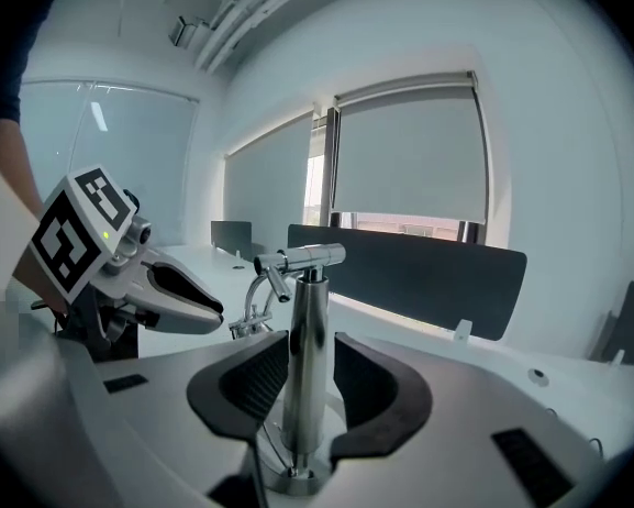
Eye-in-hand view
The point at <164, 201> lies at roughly 1241 mm from the camera.
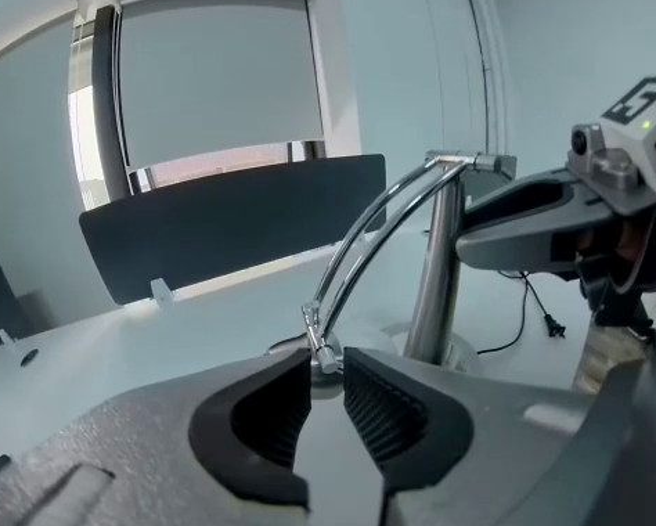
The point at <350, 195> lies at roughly 568 mm from the camera.
